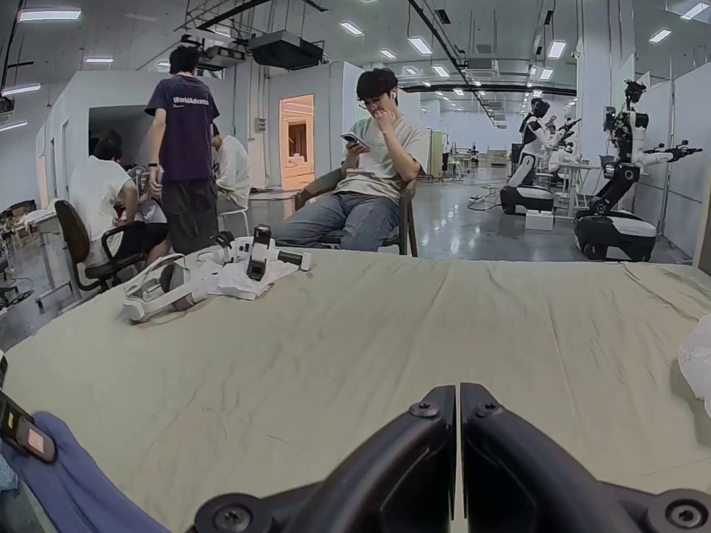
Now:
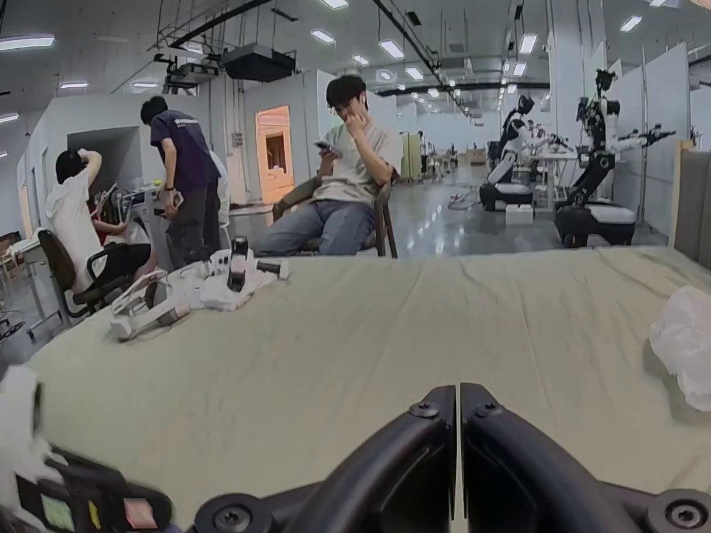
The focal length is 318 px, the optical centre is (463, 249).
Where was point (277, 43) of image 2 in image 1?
[305, 32]
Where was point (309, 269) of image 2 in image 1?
[331, 262]
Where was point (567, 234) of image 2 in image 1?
[587, 244]
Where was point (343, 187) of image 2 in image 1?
[368, 181]
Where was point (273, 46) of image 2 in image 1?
[301, 35]
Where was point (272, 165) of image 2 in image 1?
[293, 153]
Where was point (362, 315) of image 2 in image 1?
[388, 315]
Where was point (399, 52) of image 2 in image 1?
[426, 49]
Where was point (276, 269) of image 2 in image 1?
[297, 260]
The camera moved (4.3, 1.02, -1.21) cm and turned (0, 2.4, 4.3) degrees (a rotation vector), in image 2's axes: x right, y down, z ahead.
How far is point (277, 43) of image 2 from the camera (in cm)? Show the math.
In image 1: (305, 32)
Lens distortion: too large to triangulate
Depth by eye ≈ 539.8 cm
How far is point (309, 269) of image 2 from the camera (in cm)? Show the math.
In image 1: (331, 262)
Lens distortion: too large to triangulate
Depth by eye ≈ 95.8 cm
